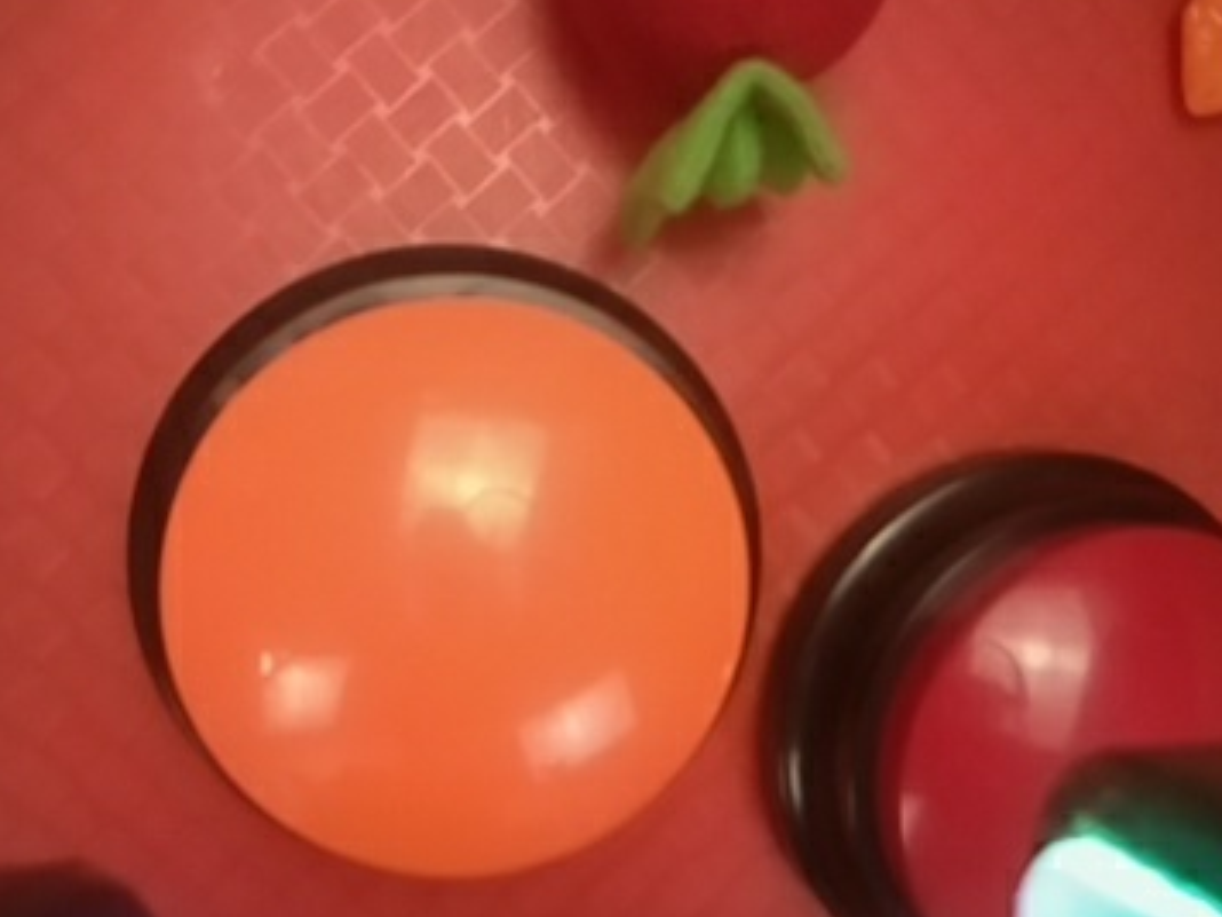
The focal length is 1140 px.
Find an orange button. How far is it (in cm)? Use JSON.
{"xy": [454, 592], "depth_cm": 13.4}
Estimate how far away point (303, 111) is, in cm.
15.8
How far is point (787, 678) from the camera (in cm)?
17.2
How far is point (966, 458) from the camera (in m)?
0.179
